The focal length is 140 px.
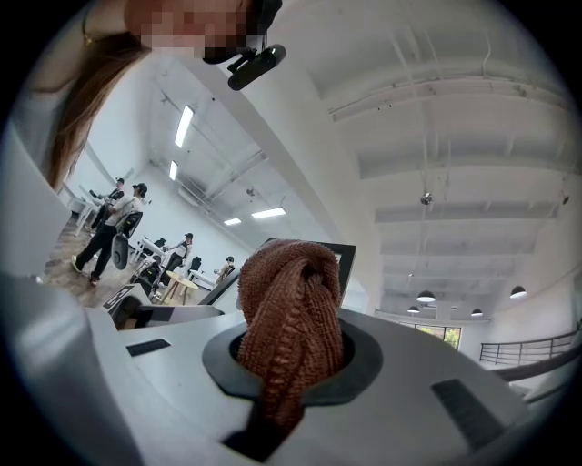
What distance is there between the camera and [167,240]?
15.730 feet

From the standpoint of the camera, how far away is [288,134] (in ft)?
3.450

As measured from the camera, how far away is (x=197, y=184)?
16.129ft

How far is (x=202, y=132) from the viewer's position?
8.696 ft

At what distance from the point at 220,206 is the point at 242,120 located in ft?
19.824

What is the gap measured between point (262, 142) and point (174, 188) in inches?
257.37

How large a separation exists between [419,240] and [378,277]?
2173 millimetres

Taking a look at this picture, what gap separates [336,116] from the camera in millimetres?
1657

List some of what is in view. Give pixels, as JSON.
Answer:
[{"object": "cloth", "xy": [293, 309]}]

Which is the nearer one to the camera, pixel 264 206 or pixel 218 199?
pixel 264 206

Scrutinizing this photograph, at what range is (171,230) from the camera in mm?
4913

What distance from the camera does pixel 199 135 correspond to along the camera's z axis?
2.728 meters

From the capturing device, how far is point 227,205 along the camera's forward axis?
583.2 cm

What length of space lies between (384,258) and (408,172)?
3.444m

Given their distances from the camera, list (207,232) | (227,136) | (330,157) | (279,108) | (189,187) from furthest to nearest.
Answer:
(207,232) → (189,187) → (227,136) → (330,157) → (279,108)

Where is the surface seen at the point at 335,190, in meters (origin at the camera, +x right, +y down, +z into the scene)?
(0.519, -0.569, 1.671)

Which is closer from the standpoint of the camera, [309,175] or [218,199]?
[309,175]

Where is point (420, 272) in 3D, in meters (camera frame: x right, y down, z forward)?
(4.718, 1.395, 3.988)
